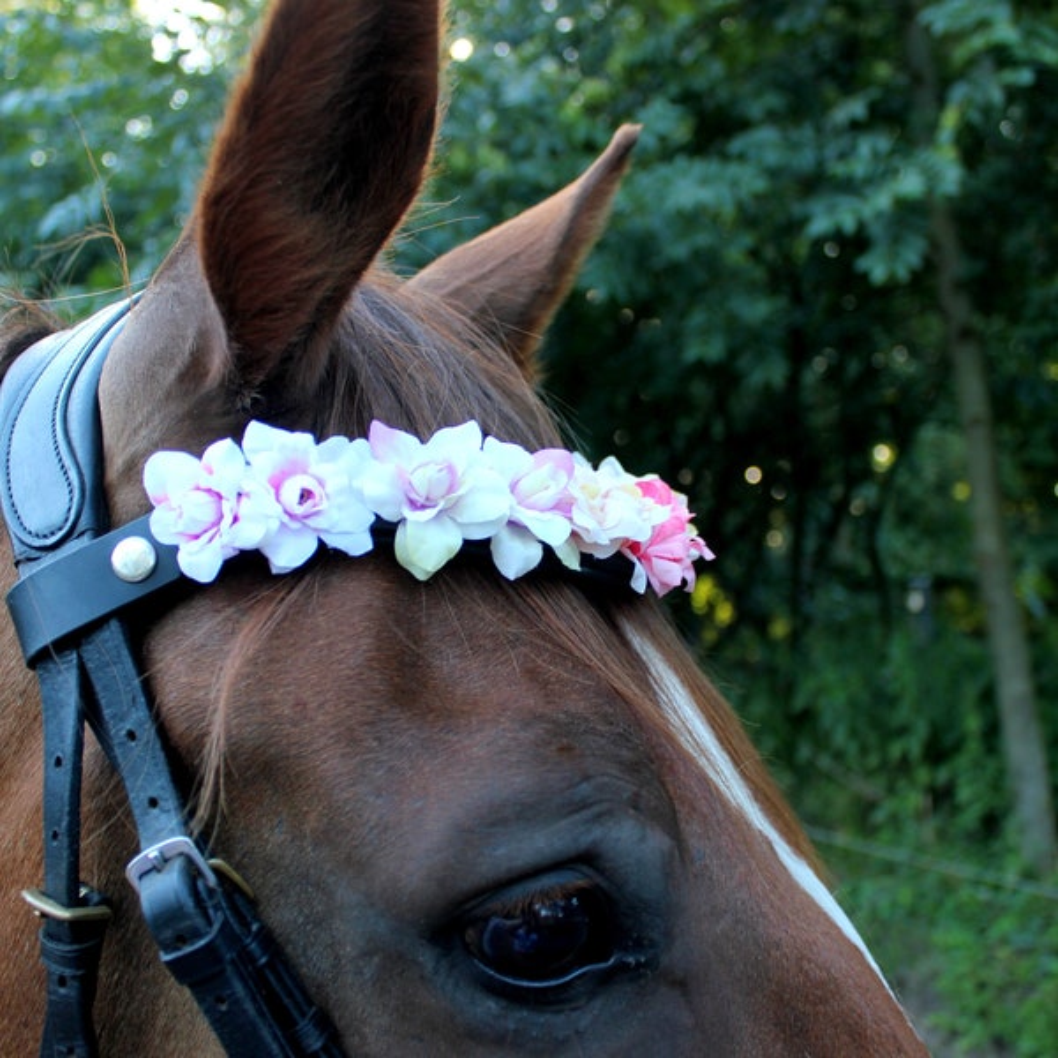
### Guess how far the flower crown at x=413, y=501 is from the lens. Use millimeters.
761 millimeters

